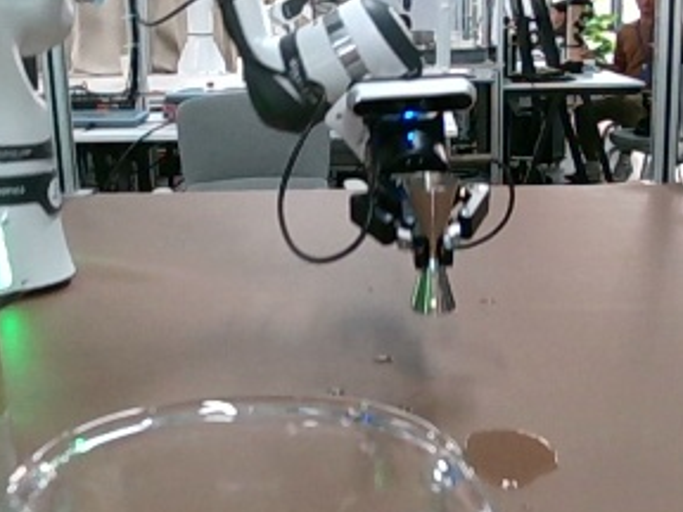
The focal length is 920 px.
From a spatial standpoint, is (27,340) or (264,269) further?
(264,269)

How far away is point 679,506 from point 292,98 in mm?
493

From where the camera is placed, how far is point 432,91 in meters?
0.81

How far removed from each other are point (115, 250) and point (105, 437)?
125.0 centimetres

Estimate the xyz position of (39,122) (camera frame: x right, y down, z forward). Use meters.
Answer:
(-0.366, -0.163, 1.104)

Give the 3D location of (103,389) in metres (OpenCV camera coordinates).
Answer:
(-0.219, 0.123, 0.848)

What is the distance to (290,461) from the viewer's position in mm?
155

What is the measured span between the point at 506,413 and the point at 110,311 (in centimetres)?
50.6

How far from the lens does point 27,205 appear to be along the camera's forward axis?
43.72 inches

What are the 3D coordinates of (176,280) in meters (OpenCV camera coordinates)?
(-0.214, 0.032, 1.194)

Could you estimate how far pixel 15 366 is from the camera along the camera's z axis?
0.91 meters

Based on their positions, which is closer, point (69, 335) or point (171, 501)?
point (171, 501)

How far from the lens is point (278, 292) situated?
112.3 centimetres

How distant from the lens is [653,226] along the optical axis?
4.574 ft

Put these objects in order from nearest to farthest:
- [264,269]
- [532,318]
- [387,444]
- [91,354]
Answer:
[387,444], [91,354], [532,318], [264,269]

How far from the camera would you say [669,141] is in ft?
5.57

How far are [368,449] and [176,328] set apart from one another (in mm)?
874

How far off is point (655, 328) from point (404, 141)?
1.161 feet

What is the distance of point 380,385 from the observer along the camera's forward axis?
84.3cm

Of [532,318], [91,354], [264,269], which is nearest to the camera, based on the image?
[91,354]

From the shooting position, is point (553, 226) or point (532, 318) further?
point (553, 226)

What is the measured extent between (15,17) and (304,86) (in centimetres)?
39.0

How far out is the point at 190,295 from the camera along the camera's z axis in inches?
44.62
